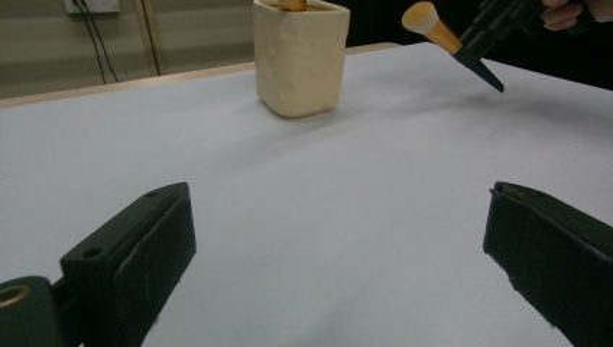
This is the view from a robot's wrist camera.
**Distance of the held brush at pixel (433, 25) from camera < 690 millimeters?**
yes

**Estimate how far from the lens the cup at pixel (301, 58) is.**
approximately 306 millimeters

**Checking: how far is the point at (519, 87) from my camera right now?**
approximately 485 millimeters

**what is distance of the point at (151, 249) to the camera**
approximately 69 millimeters

**Where along the depth axis is the point at (52, 161), counting from the camera?**
approximately 264 millimeters

**Find the distance between the point at (22, 86) and the camera.**
approximately 1108 millimeters

**nearer the camera? the point at (117, 26) or the point at (313, 188)**
the point at (313, 188)

